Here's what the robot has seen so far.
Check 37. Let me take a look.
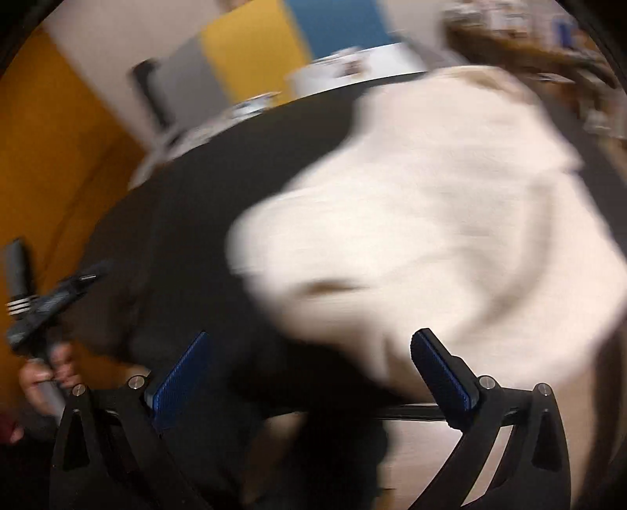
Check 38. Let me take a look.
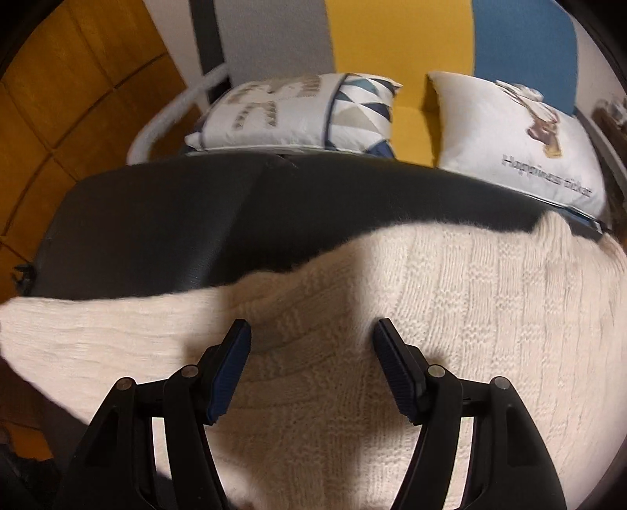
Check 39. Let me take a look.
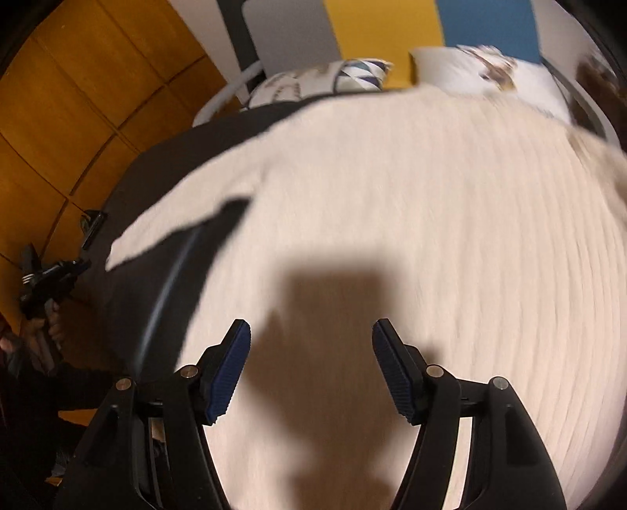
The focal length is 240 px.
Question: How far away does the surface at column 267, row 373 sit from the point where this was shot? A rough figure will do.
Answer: 165 mm

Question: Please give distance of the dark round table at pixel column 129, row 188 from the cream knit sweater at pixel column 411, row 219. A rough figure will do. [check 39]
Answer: 767 mm

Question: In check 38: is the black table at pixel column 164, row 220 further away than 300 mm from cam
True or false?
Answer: false

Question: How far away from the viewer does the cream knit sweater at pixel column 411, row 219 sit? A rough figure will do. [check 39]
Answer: 178 mm

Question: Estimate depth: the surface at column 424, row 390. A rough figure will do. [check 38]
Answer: 75 mm

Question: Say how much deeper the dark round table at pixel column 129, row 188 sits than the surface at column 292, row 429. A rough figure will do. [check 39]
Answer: 424 mm

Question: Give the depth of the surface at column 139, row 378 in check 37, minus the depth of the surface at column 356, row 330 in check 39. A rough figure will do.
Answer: -90 mm

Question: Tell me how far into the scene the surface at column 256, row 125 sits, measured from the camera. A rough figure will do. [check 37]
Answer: 444 mm

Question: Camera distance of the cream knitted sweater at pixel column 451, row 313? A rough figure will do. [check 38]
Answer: 130 mm

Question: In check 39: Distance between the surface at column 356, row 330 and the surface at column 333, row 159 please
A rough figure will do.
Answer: 180 mm

